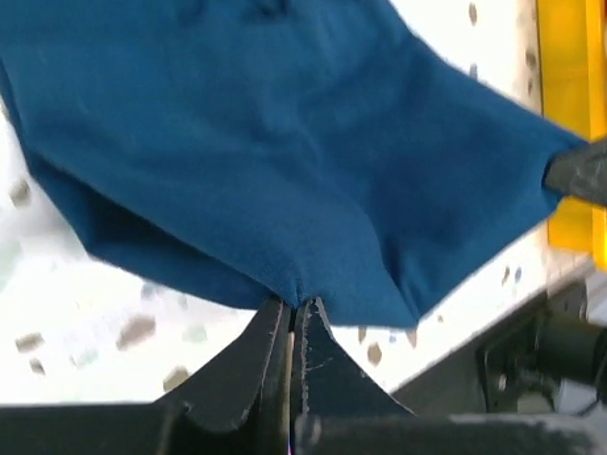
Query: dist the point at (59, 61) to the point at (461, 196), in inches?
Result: about 7.3 in
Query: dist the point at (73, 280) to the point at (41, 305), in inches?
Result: about 0.6 in
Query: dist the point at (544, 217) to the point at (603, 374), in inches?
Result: about 10.5 in
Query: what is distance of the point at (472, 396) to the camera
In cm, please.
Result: about 44.5 cm
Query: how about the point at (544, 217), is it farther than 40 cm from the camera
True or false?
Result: false
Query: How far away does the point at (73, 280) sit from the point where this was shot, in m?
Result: about 0.237 m
